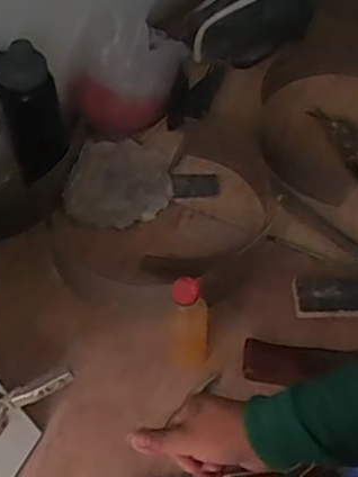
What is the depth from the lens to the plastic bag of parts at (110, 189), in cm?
106.5
